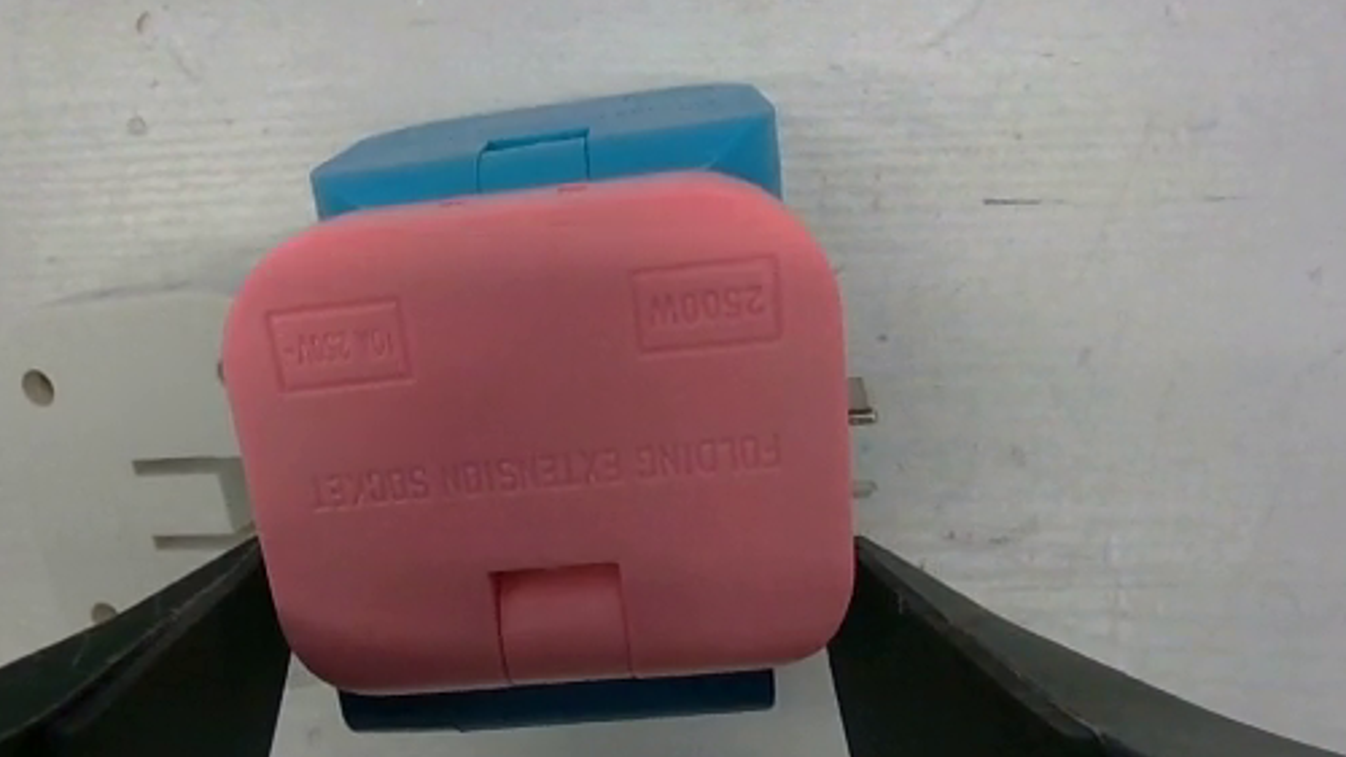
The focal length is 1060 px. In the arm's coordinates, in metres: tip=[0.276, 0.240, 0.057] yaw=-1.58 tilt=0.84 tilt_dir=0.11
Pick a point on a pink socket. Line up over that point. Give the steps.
Pink socket: at (542, 418)
Where the gripper would land: (558, 564)
Error right in the image: about 0.005 m
Error up in the image: about 0.021 m
Image right, in the arm's axes = (cos(yaw), sin(yaw)) = (cos(-1.58), sin(-1.58)) = (-0.009, -1.000)
Image up, in the arm's axes = (-sin(yaw), cos(yaw)) = (1.000, -0.009)
Move = error right * image right + error up * image up = 0.005 * (-0.009, -1.000) + 0.021 * (1.000, -0.009) = (0.021, -0.005) m
Goal = tip + move = (0.276, 0.240) + (0.021, -0.005) = (0.297, 0.235) m
Length of the move = sqrt(0.021^2 + (-0.005)^2) = 0.022 m
Lined up already (within 0.02 m)? 0.022 >= 0.02, so no
